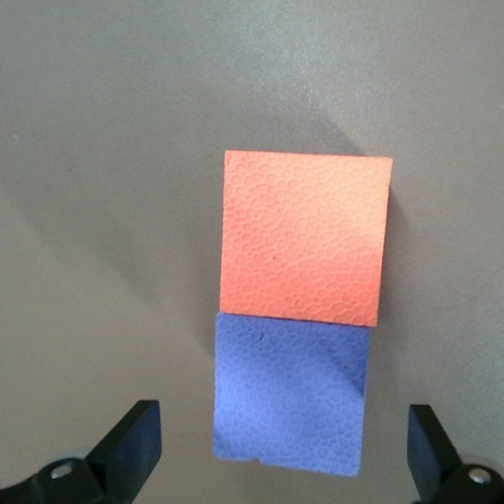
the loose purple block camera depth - 160 mm.
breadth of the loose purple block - 58 mm.
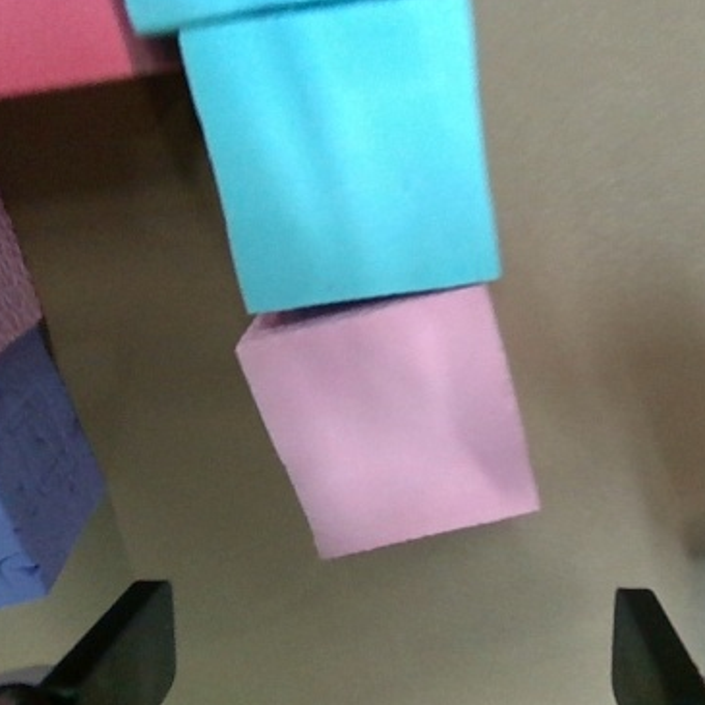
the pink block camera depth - 179 mm.
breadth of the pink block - 59 mm.
